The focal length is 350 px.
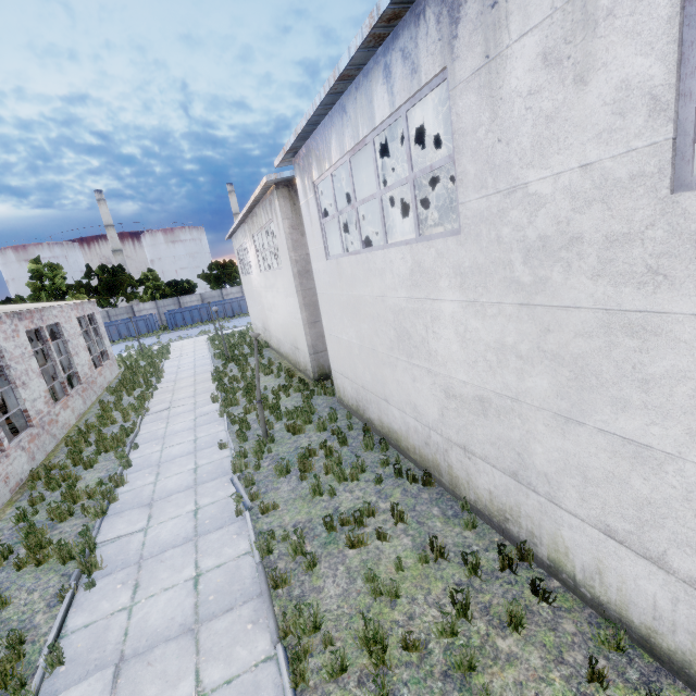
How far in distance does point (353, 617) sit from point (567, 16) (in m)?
7.24

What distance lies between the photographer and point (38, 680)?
4645 mm

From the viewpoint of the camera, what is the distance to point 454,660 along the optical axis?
13.3ft

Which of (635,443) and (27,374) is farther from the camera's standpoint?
(27,374)

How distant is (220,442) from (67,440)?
6.98m

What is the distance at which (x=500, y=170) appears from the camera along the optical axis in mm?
4113

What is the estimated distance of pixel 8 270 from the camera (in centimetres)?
6456

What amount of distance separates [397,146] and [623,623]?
487 inches

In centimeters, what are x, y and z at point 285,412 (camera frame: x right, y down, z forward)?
(-212, 219, 1180)

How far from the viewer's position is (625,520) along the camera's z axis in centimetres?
378

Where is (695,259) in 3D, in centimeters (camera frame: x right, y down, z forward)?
(273, -70, 274)

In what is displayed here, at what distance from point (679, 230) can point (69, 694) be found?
27.8 feet

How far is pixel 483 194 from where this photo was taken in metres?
4.43

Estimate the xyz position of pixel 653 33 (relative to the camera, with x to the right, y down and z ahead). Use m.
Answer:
(2.31, -2.39, 2.64)

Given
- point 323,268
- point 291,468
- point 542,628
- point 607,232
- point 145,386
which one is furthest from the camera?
point 145,386

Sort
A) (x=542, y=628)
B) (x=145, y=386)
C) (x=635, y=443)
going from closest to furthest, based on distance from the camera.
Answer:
(x=635, y=443) → (x=542, y=628) → (x=145, y=386)

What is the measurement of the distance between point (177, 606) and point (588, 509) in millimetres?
6160

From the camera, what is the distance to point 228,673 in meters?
4.47

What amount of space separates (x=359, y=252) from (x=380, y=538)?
5.92 meters

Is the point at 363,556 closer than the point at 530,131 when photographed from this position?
No

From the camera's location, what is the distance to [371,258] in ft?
24.7

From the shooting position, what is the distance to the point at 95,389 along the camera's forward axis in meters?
18.5

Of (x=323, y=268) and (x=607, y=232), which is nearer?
(x=607, y=232)
